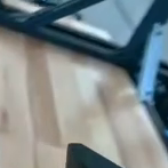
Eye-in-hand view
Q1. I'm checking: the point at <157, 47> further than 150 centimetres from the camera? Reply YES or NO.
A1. NO.

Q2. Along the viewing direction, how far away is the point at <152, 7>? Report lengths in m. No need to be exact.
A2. 0.74 metres.

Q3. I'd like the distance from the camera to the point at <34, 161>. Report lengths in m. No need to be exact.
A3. Roughly 0.43 metres from the viewpoint.

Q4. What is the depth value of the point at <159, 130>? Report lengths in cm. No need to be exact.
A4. Roughly 65 centimetres.

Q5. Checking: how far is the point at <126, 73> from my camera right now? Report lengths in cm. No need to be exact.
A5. The point at <126, 73> sits about 79 centimetres away.

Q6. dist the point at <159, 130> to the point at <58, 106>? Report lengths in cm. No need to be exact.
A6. 19 centimetres

